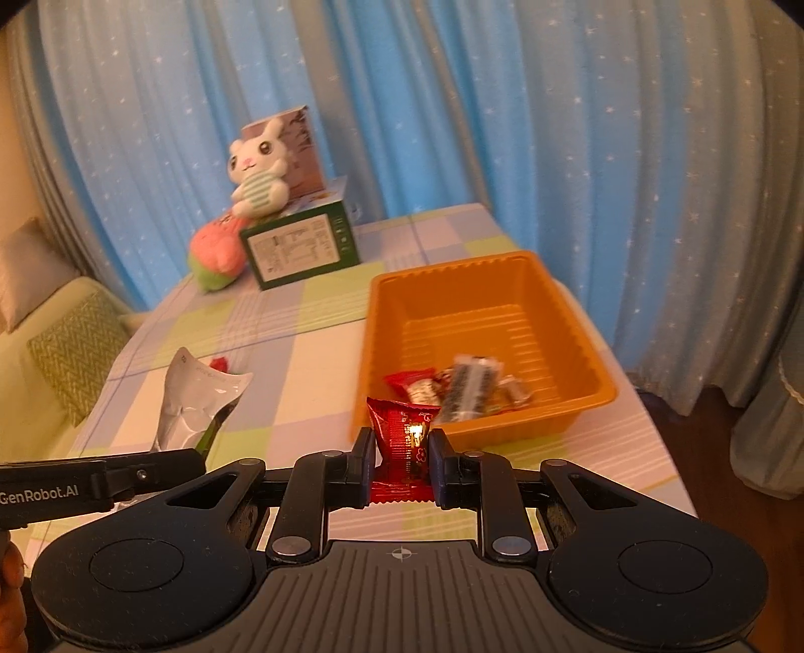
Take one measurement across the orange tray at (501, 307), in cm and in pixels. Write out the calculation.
Real span ≈ 21.7 cm
Opposite edges: (359, 373), (585, 333)
Span in pixels = √((585 − 359)² + (373 − 333)²) = 230 px
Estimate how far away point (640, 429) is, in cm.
29.8
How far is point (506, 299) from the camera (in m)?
0.489
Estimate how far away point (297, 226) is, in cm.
63.3
